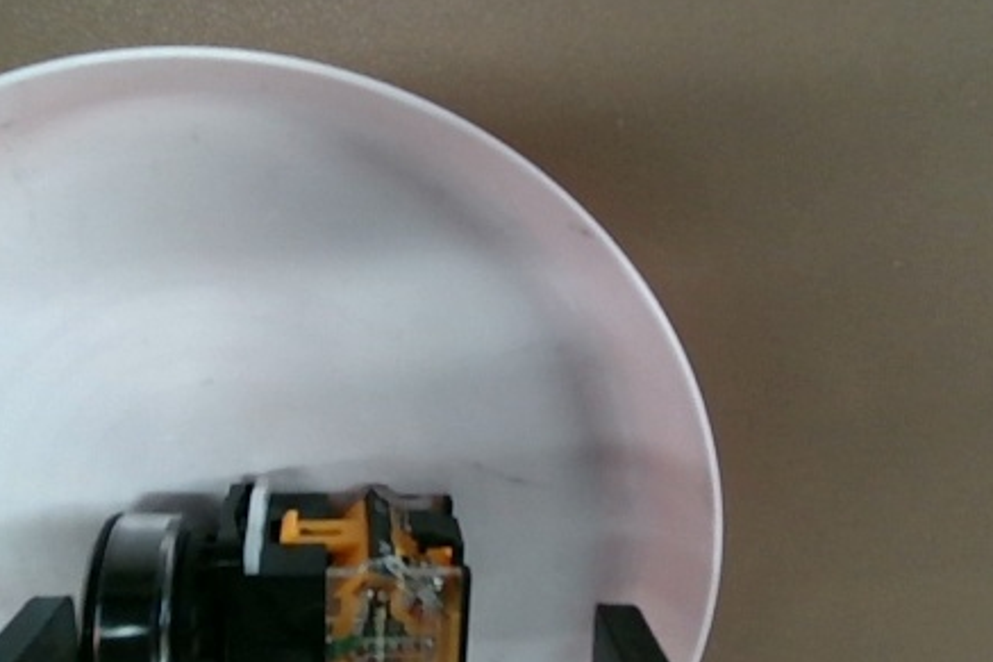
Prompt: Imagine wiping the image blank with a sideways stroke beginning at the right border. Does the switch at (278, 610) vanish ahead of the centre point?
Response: no

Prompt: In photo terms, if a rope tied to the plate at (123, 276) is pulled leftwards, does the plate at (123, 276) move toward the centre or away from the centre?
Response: away from the centre

